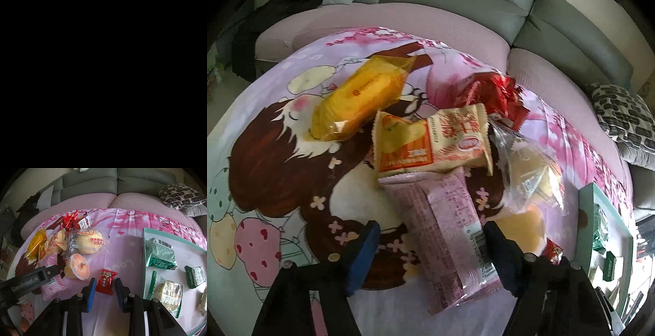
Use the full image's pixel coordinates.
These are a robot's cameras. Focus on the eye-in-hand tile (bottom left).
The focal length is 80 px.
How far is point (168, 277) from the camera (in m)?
0.113
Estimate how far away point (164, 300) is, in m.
0.079
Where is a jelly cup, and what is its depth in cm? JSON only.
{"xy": [77, 267], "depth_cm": 12.1}
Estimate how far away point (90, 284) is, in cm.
10.0
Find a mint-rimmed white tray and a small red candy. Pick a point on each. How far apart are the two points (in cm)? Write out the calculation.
Mint-rimmed white tray: at (143, 245), depth ≈ 13.5 cm
Small red candy: at (106, 282), depth ≈ 11.8 cm
Offset in the image plane ≈ 9.3 cm
Depth offset = 13.5 - 11.8 = 1.7 cm
Distance = sqrt(offset in the image plane^2 + depth offset^2) = sqrt(9.3^2 + 1.7^2) = 9.5 cm
